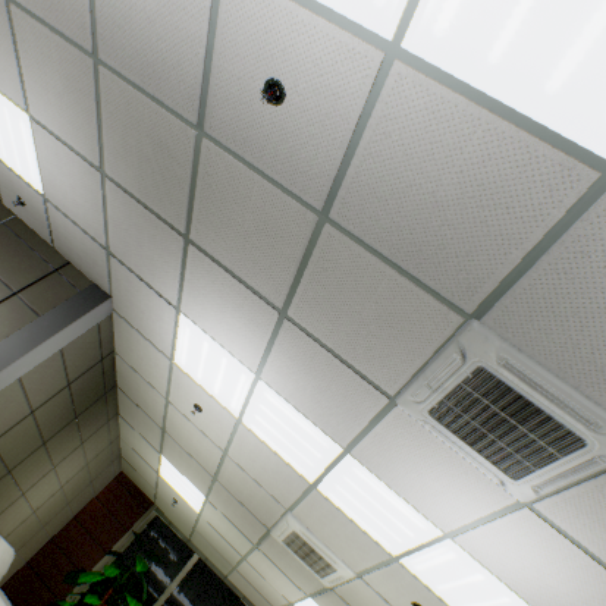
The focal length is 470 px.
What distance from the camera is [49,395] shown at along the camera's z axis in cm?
552

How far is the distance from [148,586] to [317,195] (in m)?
9.35

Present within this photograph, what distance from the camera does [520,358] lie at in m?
2.51

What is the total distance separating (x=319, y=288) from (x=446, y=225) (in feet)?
3.41

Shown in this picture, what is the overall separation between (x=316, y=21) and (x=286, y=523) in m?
5.35

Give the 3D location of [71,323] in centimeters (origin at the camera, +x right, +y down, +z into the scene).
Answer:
(-249, 21, 491)

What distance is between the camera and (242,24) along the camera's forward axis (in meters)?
2.32

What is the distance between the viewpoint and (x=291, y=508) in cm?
559

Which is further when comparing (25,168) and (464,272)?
(25,168)

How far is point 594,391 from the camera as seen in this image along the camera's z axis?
241 centimetres

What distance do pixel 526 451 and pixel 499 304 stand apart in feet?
3.19

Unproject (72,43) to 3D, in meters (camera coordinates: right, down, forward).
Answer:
(-1.66, -1.87, 3.18)

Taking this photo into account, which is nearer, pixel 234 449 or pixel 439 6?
pixel 439 6

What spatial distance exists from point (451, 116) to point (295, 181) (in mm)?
983

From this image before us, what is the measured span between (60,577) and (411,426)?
852cm

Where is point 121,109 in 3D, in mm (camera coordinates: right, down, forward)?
(-1327, -1411, 3267)

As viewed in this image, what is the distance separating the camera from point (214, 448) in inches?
234

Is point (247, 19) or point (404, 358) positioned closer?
point (247, 19)

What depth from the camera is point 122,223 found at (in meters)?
4.17

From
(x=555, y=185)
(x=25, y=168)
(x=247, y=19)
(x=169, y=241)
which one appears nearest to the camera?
(x=555, y=185)

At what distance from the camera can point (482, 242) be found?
90.0 inches

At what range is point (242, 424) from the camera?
5.08 m

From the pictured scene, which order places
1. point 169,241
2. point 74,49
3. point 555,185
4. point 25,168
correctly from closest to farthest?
point 555,185 < point 74,49 < point 169,241 < point 25,168
